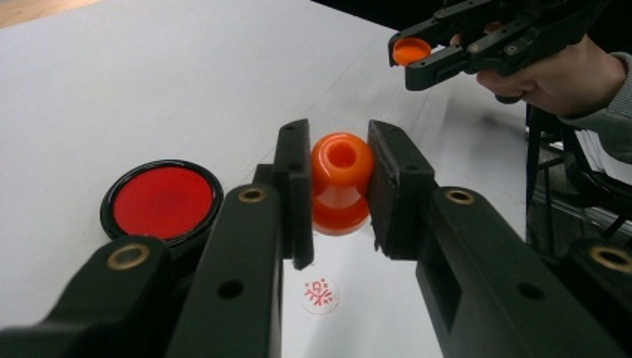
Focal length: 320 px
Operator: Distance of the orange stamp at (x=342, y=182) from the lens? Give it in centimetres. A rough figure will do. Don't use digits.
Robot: Nine centimetres.
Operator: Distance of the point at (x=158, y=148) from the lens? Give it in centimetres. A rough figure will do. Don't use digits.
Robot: Twenty-four centimetres.
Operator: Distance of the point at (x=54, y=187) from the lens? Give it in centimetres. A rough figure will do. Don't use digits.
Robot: Twenty centimetres.
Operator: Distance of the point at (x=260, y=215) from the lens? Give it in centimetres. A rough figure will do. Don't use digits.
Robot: Seven centimetres.
